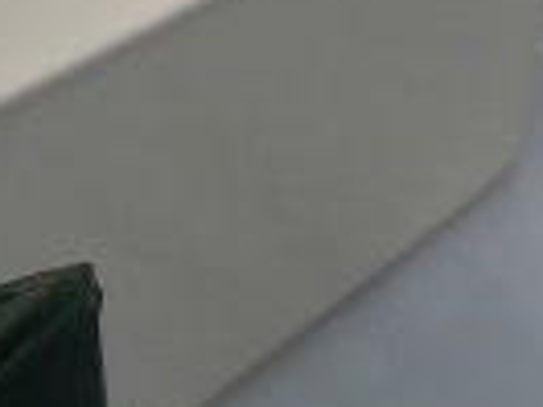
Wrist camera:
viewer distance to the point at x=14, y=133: 165 mm
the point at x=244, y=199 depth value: 221 mm
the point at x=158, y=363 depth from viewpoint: 241 mm
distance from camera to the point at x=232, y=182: 214 mm
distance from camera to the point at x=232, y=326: 254 mm
